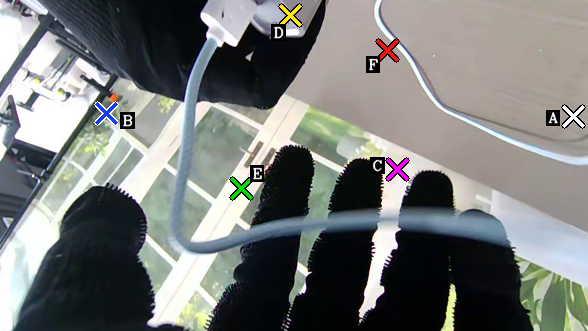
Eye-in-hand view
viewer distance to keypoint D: 11cm.
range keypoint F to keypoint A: 17cm.
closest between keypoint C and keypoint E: Keypoint C.
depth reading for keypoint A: 23cm.
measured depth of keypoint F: 32cm.
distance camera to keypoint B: 91cm.
